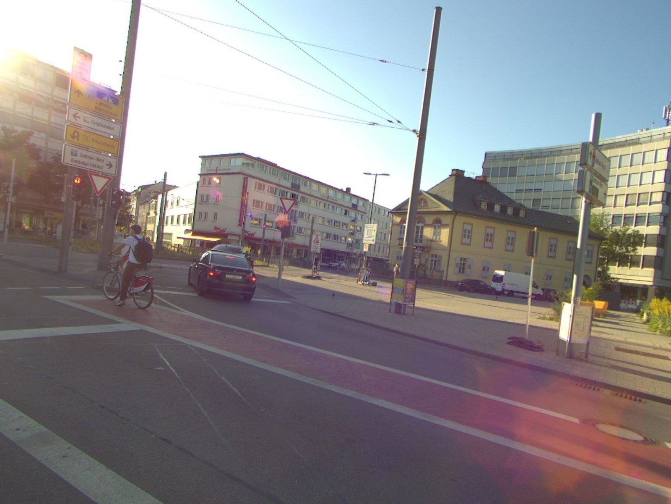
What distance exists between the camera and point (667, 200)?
67.2 metres

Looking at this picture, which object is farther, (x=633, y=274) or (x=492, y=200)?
(x=633, y=274)

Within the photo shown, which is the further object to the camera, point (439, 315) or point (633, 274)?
point (633, 274)

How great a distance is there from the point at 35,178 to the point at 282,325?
151ft

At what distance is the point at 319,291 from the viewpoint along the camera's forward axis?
71.3ft

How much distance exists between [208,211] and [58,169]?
25.6m

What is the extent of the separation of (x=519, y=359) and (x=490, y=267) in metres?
47.3

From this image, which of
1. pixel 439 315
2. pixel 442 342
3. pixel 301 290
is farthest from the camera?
pixel 301 290

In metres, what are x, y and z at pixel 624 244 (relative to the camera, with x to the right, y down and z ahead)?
(41.83, -1.03, 62.46)

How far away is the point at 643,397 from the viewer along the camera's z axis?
776 centimetres

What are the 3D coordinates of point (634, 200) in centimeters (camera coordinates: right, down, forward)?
(4842, -796, 7024)

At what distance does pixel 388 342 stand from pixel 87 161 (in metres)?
11.7

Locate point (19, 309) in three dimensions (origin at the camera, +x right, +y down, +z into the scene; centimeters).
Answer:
(-565, 98, 708)

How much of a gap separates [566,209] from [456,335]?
78.7m

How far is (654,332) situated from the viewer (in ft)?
66.7

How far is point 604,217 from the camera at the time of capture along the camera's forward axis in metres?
64.9

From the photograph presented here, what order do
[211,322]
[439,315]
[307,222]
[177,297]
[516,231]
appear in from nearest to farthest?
[211,322] → [177,297] → [439,315] → [516,231] → [307,222]

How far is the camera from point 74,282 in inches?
460

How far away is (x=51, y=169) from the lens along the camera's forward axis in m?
43.4

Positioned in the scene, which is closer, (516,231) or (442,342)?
(442,342)

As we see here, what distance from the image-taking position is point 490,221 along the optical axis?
53601 millimetres

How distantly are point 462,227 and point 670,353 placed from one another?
131 feet

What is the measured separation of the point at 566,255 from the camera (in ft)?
193
